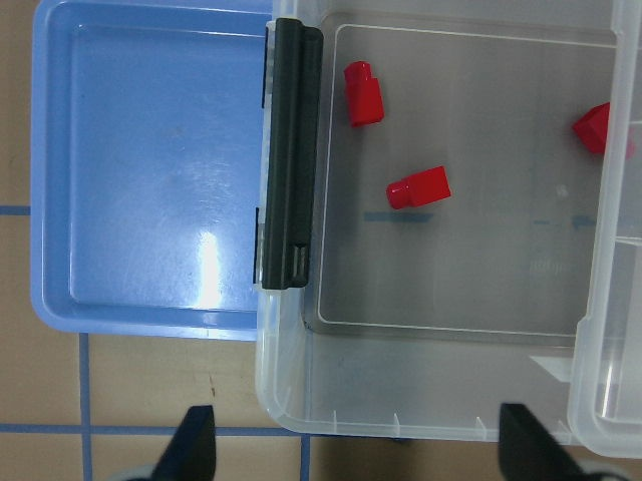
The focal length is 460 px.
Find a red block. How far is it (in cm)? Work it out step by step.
Pixel: (424, 187)
Edges: (388, 198), (446, 181)
Size in the image = √((446 − 388)² + (198 − 181)²) = 60 px
Actual size ≈ 5.8 cm
Depth = focal length × actual size / size in the image = 460 × 5.8 / 60 = 44.5 cm
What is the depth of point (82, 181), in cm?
47.9
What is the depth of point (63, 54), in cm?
45.7
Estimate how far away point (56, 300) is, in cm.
47.3
